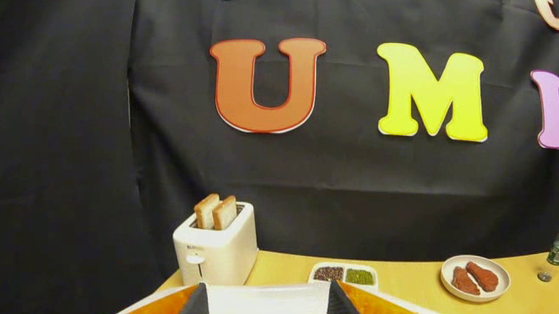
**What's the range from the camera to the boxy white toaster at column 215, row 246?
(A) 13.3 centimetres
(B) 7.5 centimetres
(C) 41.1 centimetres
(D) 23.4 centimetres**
(C) 41.1 centimetres

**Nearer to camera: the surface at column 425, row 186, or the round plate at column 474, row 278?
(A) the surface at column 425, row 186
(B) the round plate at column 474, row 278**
(B) the round plate at column 474, row 278

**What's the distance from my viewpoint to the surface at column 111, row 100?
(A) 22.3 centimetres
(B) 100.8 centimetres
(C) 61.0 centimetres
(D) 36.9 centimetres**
(C) 61.0 centimetres

